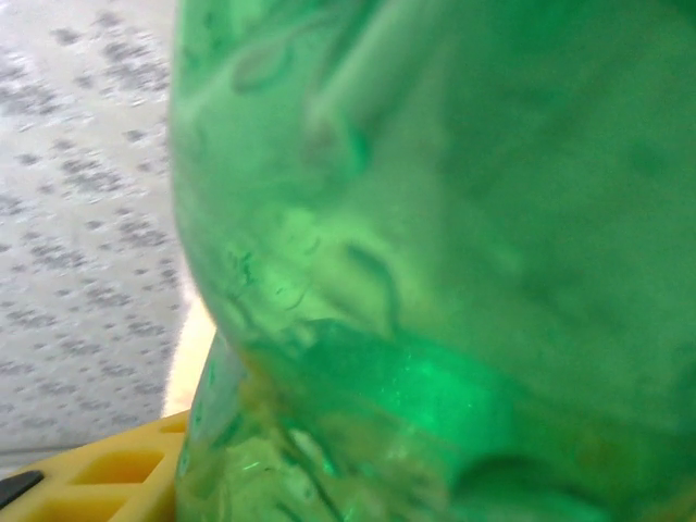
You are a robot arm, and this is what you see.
1. How far into the scene is pixel 111,57, counting from the camera?
0.315 m
2. How far does pixel 69,174 lie from the point of view of this shot?
0.376 m
3. Which object lies further away from the lens, pixel 113,36 or pixel 110,199?
pixel 110,199
4. How much distance lies between pixel 103,342 and pixel 111,57, point to point?
0.402 m
